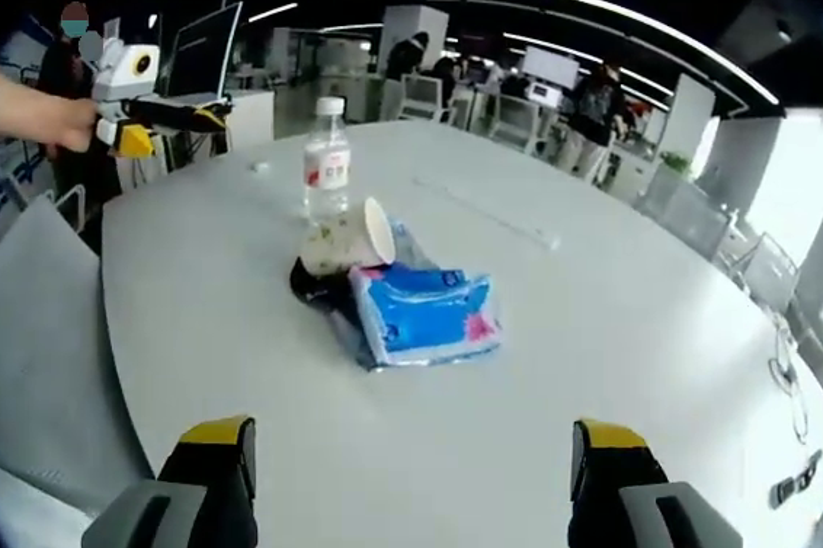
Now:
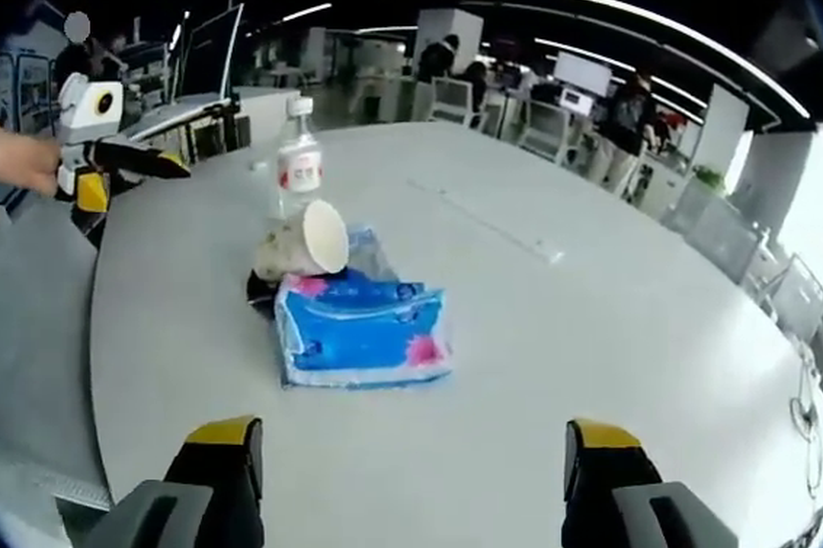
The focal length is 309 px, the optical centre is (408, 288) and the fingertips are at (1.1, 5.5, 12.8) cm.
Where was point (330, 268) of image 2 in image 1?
[387, 259]
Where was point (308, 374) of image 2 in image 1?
[392, 355]
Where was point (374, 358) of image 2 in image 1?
[441, 336]
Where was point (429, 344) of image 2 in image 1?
[480, 321]
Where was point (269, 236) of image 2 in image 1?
[322, 231]
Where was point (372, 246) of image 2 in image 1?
[406, 239]
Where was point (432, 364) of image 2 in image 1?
[486, 338]
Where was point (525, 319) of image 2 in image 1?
[544, 298]
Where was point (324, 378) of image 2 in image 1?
[407, 357]
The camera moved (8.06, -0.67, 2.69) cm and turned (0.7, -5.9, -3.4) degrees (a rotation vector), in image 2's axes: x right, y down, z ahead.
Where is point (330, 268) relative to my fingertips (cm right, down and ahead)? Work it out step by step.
In image 1: (387, 259)
Lens distortion: small
Corrected for the turn = (387, 259) rotated by (-0.7, 5.9, 3.4) degrees = (420, 263)
Shift in x = 420 - 330 = 90 px
Pixels from centre = 420 - 408 = 12 px
Depth = (focal length × move right - pixels from centre × move ahead) / shift = (309 × 8.06 - 12 × 2.69) / 90 = (2490.54 - 32.28) / 90 = 2458.26 / 90 = 27.3 cm
Right of the camera = (x - centre x) × depth / focal length = (330 - 408) × 27.3 / 309 = -6.9 cm
Down from the camera = (y - centre y) × depth / focal length = (268 - 288) × 27.3 / 309 = -1.8 cm
Offset = (right, down, depth) - fingertips = (-6.9, -1.8, 27.3) - (1.1, 5.5, 12.8) = (-8.0, -7.3, 14.5) cm
Between the fingers? no
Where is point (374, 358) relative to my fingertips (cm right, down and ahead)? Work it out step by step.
In image 1: (441, 336)
Lens distortion: small
Corrected for the turn = (441, 336) rotated by (-0.7, 5.9, 3.4) degrees = (471, 344)
Shift in x = 471 - 374 = 97 px
Pixels from centre = 471 - 408 = 63 px
Depth = (focal length × move right - pixels from centre × move ahead) / shift = (309 × 8.06 - 63 × 2.69) / 97 = (2490.54 - 169.47) / 97 = 2321.07 / 97 = 23.9 cm
Right of the camera = (x - centre x) × depth / focal length = (374 - 408) × 23.9 / 309 = -2.6 cm
Down from the camera = (y - centre y) × depth / focal length = (358 - 288) × 23.9 / 309 = 5.4 cm
Offset = (right, down, depth) - fingertips = (-2.6, 5.4, 23.9) - (1.1, 5.5, 12.8) = (-3.7, -0.1, 11.1) cm
Between the fingers? no
